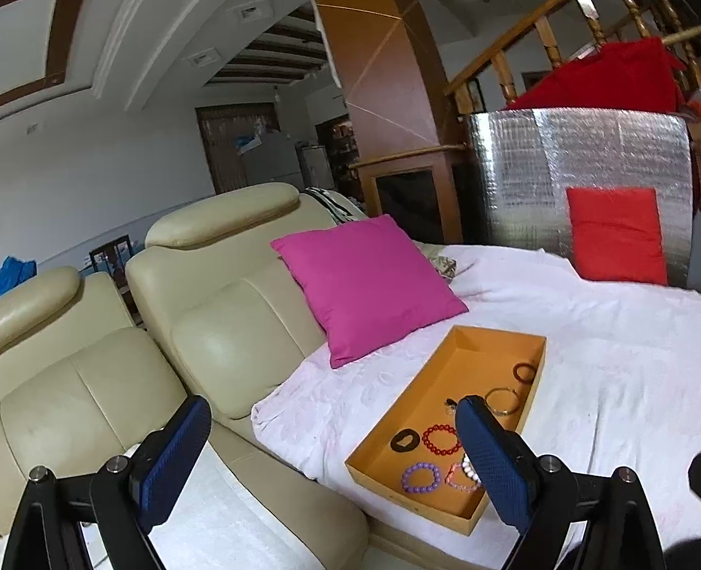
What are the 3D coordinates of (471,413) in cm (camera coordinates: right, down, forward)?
(4.2, 4.3, 9.6)

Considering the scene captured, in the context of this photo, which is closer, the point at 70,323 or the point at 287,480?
the point at 287,480

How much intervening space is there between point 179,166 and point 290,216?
3.809m

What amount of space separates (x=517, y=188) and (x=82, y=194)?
14.297ft

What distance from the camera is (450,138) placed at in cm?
115.5

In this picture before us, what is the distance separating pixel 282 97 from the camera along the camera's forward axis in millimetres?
4816

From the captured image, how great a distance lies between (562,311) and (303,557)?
770 millimetres

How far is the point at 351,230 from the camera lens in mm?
843

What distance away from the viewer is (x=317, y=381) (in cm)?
66.2

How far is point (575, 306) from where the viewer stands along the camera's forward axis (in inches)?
26.43

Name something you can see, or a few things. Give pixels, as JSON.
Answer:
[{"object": "dark brown bracelet", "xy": [525, 372]}, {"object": "red bead bracelet", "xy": [441, 439]}, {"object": "black ring", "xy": [403, 439]}, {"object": "gold bangle", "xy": [502, 399]}, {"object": "orange tray", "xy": [448, 514]}, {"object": "purple bead bracelet", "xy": [421, 477]}]

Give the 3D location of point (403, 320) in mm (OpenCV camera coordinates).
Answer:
(125, 83, 731)

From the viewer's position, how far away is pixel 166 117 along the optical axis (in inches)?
136.94

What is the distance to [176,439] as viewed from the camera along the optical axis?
0.257 feet

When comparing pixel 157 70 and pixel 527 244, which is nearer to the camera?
pixel 527 244

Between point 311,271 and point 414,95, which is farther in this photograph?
point 414,95

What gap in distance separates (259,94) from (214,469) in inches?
225.19

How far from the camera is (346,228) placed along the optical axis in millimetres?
843
